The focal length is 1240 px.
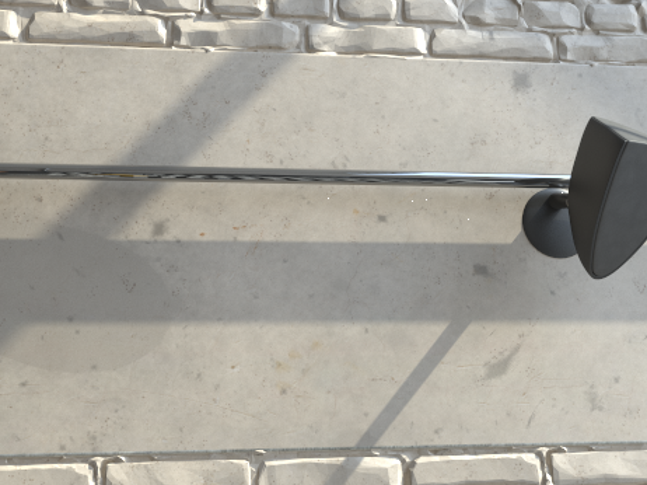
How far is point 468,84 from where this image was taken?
2.52 m

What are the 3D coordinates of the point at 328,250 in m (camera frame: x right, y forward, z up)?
(0.01, 2.38, -0.01)

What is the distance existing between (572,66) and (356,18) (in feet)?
1.53

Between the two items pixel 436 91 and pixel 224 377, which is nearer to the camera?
pixel 224 377

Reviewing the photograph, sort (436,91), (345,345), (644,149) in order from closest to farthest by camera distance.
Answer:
(644,149), (345,345), (436,91)

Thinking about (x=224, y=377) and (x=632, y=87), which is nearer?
(x=224, y=377)

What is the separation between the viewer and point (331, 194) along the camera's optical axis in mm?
2414

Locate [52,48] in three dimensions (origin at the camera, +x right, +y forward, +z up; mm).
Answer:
(-526, 2402, 377)

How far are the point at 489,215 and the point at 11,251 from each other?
36.0 inches

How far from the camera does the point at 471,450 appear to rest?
7.66 ft

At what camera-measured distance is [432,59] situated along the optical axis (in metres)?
2.52

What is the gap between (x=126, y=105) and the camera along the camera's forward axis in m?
2.39

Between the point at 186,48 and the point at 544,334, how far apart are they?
899 mm

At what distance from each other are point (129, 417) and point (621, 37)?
1.28m

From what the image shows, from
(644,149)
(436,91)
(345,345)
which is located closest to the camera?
(644,149)

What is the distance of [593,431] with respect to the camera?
237cm

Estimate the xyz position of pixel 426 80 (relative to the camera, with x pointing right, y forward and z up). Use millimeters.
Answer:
(210, 2507, 330)

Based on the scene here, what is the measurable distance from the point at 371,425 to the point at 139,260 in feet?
1.73

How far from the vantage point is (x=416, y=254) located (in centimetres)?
241

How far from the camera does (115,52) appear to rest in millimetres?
2420

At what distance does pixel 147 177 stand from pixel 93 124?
0.55ft

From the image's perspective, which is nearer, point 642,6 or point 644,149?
point 644,149

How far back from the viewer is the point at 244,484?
2.25m
